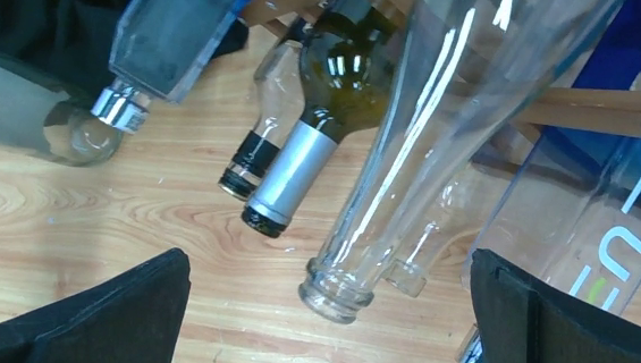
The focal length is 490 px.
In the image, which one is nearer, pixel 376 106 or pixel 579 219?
pixel 579 219

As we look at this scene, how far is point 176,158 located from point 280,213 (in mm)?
269

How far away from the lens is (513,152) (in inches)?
12.89

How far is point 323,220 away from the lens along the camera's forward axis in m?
0.447

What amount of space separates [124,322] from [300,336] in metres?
0.341

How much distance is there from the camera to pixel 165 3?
0.340 meters

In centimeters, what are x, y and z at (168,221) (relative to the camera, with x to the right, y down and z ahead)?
(-15.4, 4.1, 50.4)

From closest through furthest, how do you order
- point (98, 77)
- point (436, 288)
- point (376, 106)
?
point (376, 106)
point (436, 288)
point (98, 77)

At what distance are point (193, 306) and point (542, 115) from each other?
37.0 cm

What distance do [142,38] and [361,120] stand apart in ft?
0.541

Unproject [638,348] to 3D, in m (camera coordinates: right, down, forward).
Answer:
(0.048, 0.025, 0.070)

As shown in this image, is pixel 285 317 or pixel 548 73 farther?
pixel 285 317

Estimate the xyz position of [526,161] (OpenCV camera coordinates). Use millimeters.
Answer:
(111, -11, 256)

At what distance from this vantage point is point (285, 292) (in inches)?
17.47

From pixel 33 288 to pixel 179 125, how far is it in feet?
0.793

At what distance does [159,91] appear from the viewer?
0.350 meters

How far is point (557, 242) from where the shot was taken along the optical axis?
9.00 inches

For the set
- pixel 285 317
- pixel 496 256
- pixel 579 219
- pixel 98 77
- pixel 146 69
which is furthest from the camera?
pixel 98 77

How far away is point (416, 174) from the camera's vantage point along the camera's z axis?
200 mm

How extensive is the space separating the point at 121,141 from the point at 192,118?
0.089m

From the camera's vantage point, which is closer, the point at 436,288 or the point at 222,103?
the point at 436,288

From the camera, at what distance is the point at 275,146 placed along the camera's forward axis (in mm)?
390

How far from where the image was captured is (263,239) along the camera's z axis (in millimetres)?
463
